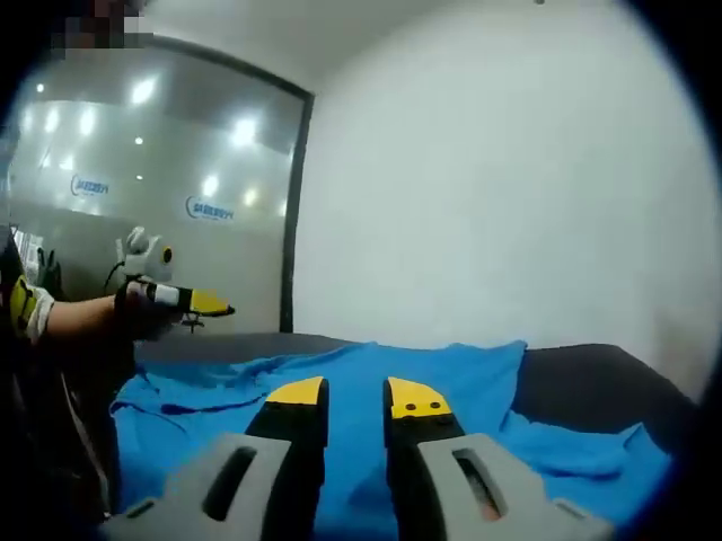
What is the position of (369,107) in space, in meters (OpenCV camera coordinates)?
(0.045, -0.767, 0.944)

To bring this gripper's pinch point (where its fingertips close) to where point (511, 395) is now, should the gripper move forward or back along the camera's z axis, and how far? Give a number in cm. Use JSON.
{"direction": "forward", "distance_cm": 8.8}

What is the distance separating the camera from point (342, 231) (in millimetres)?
964

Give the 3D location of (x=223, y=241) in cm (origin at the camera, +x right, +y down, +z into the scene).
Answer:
(-62.4, -12.7, 96.6)

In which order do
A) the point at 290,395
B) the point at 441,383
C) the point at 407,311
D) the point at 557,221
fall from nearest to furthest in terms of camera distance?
the point at 290,395 → the point at 441,383 → the point at 557,221 → the point at 407,311

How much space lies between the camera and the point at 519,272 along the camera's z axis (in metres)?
0.499

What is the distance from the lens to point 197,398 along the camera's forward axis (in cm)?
20.0

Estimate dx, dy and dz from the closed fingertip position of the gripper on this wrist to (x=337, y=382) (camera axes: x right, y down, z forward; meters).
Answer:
(-0.045, 0.119, 0.208)

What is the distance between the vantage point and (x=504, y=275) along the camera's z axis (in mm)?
526

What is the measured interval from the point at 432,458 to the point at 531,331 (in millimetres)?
582

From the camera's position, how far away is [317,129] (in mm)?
1233

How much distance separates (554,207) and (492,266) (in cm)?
23.6

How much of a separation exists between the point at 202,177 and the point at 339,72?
1.108 metres

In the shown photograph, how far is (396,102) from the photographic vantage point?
32.80 inches

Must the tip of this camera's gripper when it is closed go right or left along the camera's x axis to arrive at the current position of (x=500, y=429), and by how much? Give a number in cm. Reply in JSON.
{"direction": "right", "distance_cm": 11.0}

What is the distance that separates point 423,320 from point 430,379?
362 mm

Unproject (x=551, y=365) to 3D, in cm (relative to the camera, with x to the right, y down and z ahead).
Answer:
(33.4, 16.9, 29.1)

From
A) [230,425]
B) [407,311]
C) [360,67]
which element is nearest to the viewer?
[230,425]

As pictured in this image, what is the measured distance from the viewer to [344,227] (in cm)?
95.9

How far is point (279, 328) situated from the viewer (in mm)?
1150

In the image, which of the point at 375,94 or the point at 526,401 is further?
the point at 375,94

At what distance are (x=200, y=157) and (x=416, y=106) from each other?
99.7 cm

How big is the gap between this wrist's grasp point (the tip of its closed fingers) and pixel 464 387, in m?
0.216

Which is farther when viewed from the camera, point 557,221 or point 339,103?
point 339,103

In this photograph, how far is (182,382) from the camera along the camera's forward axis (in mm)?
233

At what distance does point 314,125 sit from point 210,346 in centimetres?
132.8

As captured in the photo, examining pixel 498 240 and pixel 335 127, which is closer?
pixel 498 240
